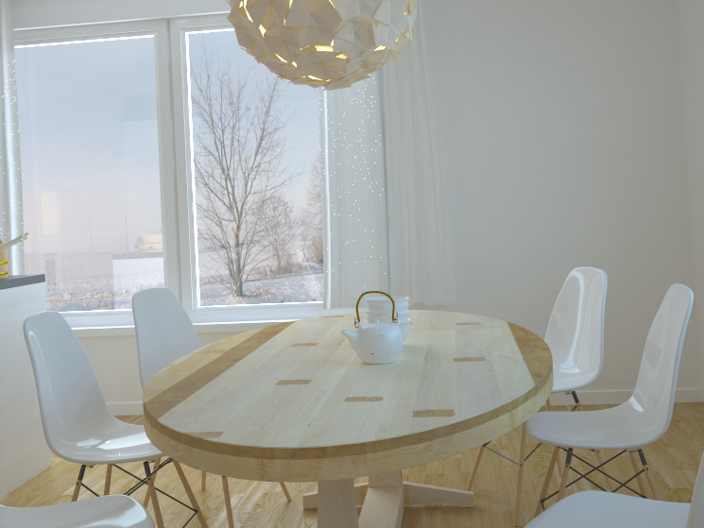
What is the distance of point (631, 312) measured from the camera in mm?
4874

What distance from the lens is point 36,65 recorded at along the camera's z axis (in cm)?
532

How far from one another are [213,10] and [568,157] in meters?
2.34

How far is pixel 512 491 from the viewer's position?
139 inches

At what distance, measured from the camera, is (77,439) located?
2.78 metres

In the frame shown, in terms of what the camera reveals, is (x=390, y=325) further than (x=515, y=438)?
No

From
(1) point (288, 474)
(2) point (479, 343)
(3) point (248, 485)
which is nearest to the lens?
(1) point (288, 474)

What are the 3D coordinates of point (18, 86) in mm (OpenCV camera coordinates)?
(-2168, -1151, 5342)

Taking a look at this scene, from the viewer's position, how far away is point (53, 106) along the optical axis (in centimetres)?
532

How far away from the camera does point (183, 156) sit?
5203 millimetres

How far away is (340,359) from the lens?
8.55 feet

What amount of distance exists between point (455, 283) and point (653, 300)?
1.13 m

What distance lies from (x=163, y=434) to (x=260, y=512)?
1.67m

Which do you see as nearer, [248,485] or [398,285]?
[248,485]

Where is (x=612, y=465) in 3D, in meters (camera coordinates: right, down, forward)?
(1.15, 0.88, 3.81)

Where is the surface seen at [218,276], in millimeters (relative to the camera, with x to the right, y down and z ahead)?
(-833, 74, 5258)

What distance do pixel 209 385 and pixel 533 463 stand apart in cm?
208

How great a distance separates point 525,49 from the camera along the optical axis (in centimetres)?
484

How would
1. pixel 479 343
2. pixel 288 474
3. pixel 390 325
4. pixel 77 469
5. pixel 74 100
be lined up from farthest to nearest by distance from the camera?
pixel 74 100
pixel 77 469
pixel 479 343
pixel 390 325
pixel 288 474

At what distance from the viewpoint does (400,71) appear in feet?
16.0

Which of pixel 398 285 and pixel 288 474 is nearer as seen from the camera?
pixel 288 474

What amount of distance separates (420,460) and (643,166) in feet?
11.8

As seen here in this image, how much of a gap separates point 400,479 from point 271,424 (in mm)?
1643
